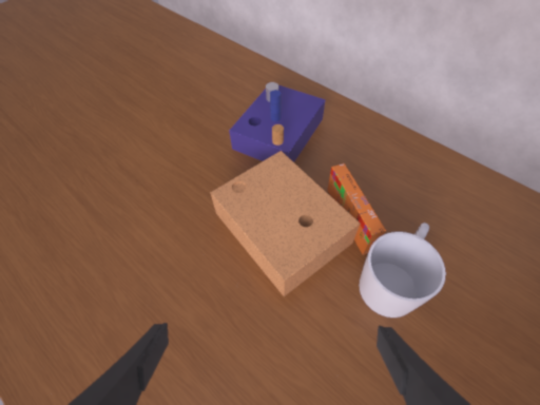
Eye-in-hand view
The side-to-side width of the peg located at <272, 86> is 0.8 inches.
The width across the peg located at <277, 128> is 0.7 inches.
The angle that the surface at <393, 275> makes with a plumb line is 90 deg.
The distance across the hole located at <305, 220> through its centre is 0.7 inches.
